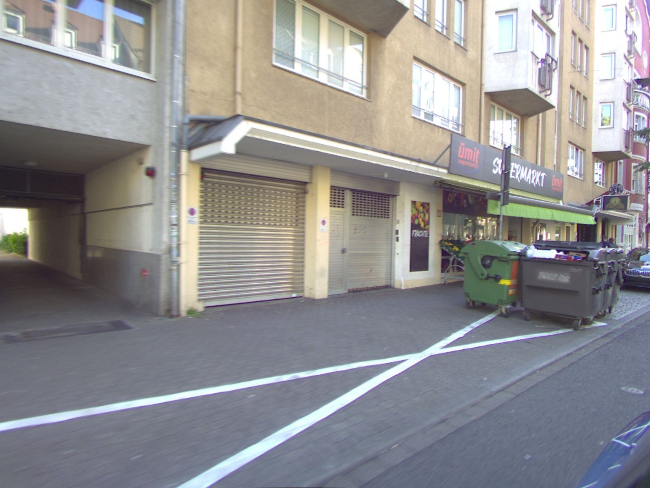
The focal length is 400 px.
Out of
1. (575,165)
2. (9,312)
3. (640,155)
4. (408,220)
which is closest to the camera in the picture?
(9,312)

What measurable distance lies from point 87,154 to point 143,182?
1785 mm

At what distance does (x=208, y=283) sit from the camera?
784 centimetres

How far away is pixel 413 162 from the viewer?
976cm

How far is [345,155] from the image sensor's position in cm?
840

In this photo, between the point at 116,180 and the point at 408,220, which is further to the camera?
the point at 408,220

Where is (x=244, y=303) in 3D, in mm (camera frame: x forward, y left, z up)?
(8185, 1655, -1178)

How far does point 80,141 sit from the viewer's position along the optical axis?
22.8 ft

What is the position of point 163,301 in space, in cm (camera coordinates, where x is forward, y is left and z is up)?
(675, 276, -95)

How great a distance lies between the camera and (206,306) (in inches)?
306

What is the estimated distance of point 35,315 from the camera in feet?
20.5

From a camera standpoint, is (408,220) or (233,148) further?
(408,220)

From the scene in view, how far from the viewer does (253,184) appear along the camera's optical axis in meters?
8.51

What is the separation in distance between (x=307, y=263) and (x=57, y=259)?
10097mm

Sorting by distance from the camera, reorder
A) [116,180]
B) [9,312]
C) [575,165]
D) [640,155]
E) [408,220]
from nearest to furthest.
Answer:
[9,312], [116,180], [408,220], [575,165], [640,155]

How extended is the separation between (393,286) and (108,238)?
24.9ft

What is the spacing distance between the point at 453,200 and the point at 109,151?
10362 mm

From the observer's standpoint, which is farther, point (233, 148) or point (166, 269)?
point (233, 148)

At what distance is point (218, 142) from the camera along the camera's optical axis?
6.28m

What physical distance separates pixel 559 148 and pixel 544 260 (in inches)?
610

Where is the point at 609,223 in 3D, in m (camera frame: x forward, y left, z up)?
(27.09, -18.28, 1.29)

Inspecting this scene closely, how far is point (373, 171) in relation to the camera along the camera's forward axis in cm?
1028

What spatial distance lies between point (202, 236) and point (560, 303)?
6820mm
